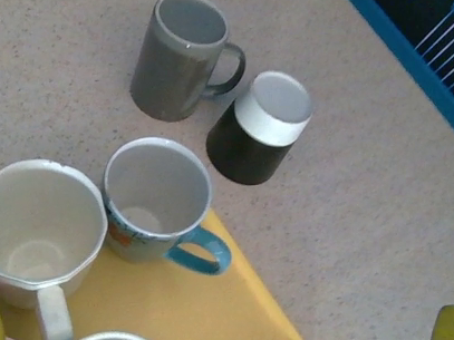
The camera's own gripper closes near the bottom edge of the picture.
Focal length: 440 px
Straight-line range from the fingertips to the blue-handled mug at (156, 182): 28 centimeters.
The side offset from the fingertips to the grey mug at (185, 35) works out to 3 centimeters left.
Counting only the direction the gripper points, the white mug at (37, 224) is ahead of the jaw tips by 21 centimeters.
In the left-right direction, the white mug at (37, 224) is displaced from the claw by 14 centimeters left.
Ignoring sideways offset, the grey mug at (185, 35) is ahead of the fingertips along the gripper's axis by 35 centimeters.
